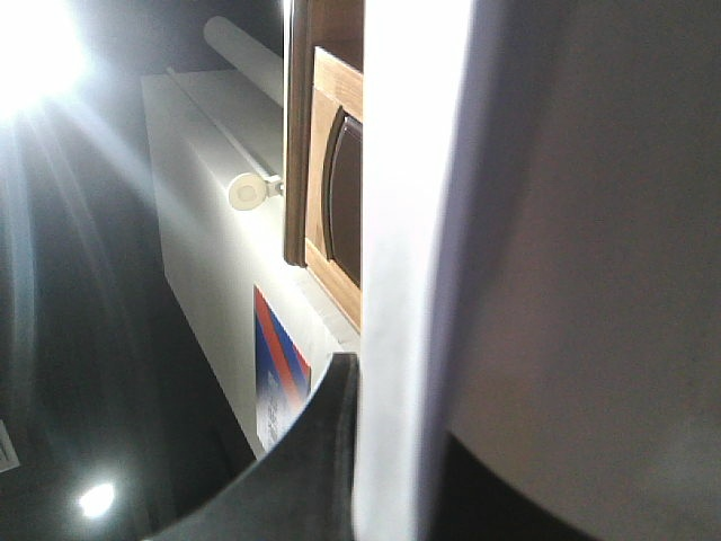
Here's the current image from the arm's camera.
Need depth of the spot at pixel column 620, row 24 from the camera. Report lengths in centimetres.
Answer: 17.0
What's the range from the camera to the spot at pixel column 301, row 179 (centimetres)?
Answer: 99.0
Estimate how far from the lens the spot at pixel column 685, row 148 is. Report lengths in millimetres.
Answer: 210
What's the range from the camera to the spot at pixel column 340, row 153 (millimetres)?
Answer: 867
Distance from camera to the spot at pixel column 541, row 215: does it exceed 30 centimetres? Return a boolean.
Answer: false
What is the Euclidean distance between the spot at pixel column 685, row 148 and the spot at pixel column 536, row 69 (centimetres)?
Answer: 10.7
